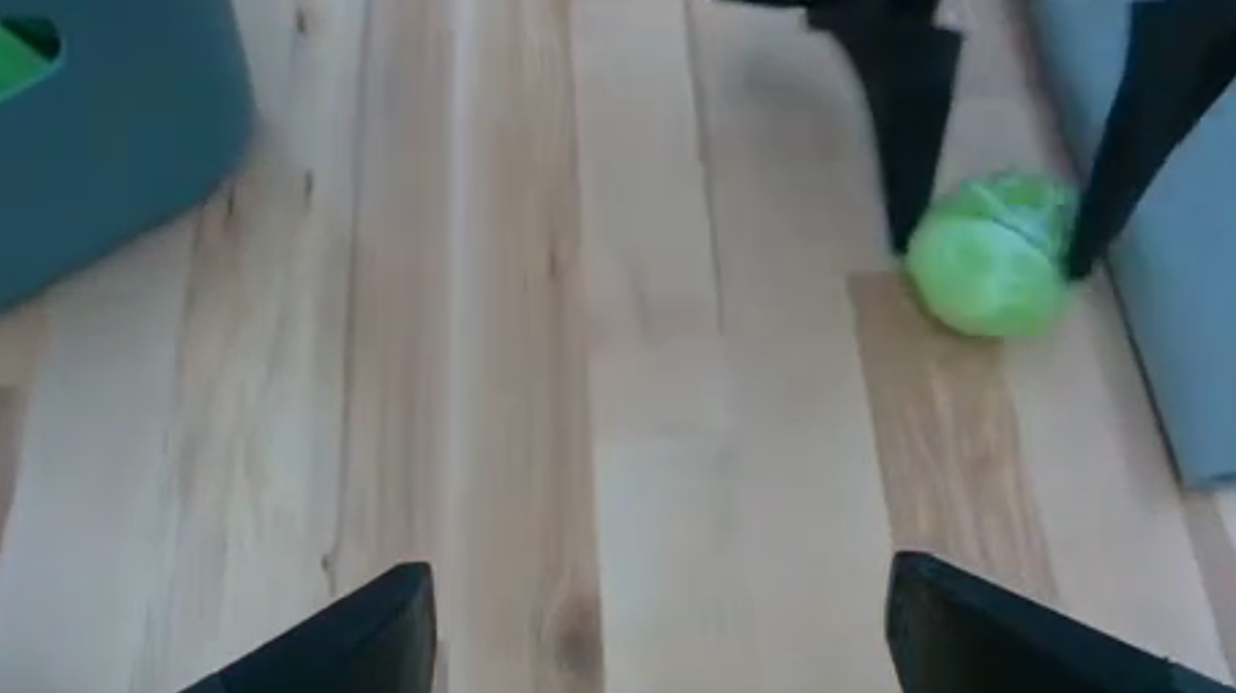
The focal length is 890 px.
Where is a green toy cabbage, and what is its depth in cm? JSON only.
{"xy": [991, 252], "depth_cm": 26.2}
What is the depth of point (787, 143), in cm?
31.8
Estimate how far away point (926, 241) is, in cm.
27.5
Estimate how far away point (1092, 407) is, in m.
0.280
